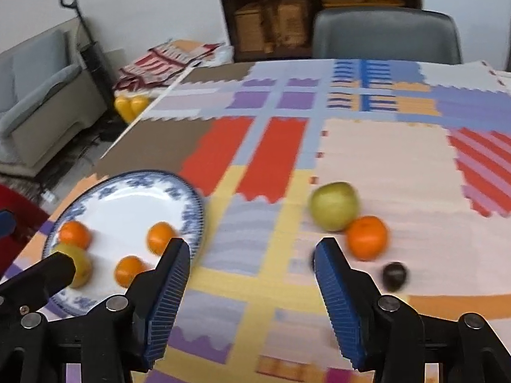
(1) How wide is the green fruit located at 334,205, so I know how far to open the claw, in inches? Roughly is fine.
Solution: ~2 inches
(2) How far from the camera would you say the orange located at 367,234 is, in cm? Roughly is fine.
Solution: ~25 centimetres
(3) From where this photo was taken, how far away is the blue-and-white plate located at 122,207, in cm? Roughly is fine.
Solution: ~37 centimetres
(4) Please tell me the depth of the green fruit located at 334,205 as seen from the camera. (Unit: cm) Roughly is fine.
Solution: ~28 centimetres
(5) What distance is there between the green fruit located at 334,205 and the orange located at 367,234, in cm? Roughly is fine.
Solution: ~4 centimetres
